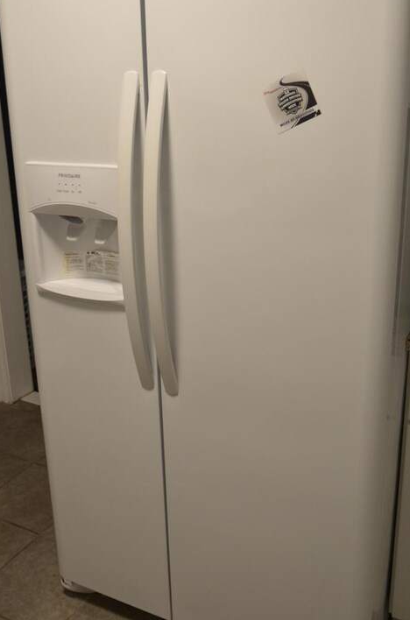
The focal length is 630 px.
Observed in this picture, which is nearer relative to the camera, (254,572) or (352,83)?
(352,83)

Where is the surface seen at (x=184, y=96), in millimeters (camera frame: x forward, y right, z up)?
(1270, -42, 436)

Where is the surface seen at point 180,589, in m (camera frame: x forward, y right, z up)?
(1.73, -0.06, -0.74)

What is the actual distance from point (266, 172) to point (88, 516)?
1119 mm

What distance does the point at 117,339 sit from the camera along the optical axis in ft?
5.11

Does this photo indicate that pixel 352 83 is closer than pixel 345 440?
Yes

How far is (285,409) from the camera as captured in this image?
140 centimetres

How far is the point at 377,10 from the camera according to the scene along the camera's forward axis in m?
1.06

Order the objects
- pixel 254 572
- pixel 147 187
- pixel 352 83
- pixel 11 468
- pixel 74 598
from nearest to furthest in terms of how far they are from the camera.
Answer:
pixel 352 83
pixel 147 187
pixel 254 572
pixel 74 598
pixel 11 468

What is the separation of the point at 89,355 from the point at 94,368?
34mm

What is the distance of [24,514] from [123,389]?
1060mm

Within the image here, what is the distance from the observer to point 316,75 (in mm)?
1143

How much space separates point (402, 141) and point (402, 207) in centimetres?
14

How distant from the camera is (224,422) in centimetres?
148

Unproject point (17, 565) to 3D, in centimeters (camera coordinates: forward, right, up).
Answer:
(215, -61, -83)

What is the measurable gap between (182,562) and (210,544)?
121mm

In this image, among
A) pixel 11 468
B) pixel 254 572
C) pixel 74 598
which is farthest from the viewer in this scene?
pixel 11 468

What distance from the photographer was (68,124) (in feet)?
4.66

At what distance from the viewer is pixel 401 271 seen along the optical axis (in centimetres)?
129

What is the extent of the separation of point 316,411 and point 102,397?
58 centimetres

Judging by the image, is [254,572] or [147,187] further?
[254,572]

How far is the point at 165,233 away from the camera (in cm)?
139

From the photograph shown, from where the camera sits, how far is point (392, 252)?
1199 mm
